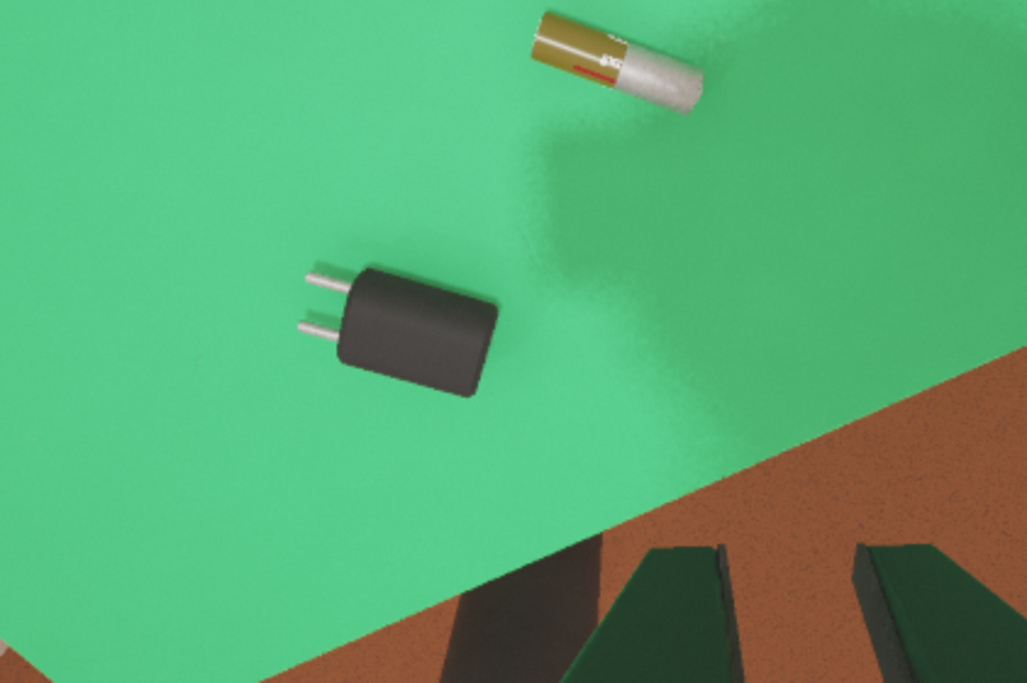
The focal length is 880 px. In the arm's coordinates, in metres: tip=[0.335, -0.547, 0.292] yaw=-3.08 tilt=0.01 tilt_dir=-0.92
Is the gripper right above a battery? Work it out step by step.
Battery: at (618, 64)
Going straight down, the gripper lands at: (689, 123)
Gap right in the picture: about -0.021 m
Gap up in the picture: about 0.021 m
Picture right, in the arm's axes = (cos(yaw), sin(yaw)) = (cos(-3.08), sin(-3.08)) = (-0.998, -0.062)
Picture up, in the arm's axes = (-sin(yaw), cos(yaw)) = (0.062, -0.998)
Move = gap right * picture right + gap up * picture up = -0.021 * (-0.998, -0.062) + 0.021 * (0.062, -0.998) = (0.022, -0.020) m
Target = tip + move = (0.335, -0.547) + (0.022, -0.020) = (0.357, -0.567) m
Length of the move = sqrt(0.022^2 + (-0.020)^2) = 0.030 m
Lined up (within 0.02 m)? 0.030 >= 0.02, so no
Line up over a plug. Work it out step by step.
Plug: at (408, 330)
Going straight down, the gripper lands at: (689, 123)
Gap right in the picture: about -0.091 m
Gap up in the picture: about -0.060 m
Picture right, in the arm's axes = (cos(yaw), sin(yaw)) = (cos(-3.08), sin(-3.08)) = (-0.998, -0.062)
Picture up, in the arm's axes = (-sin(yaw), cos(yaw)) = (0.062, -0.998)
Move = gap right * picture right + gap up * picture up = -0.091 * (-0.998, -0.062) + (-0.060) * (0.062, -0.998) = (0.087, 0.066) m
Target = tip + move = (0.335, -0.547) + (0.087, 0.066) = (0.422, -0.481) m
Length of the move = sqrt(0.087^2 + 0.066^2) = 0.109 m
Lined up to begin with (within 0.02 m)? 0.109 >= 0.02, so no
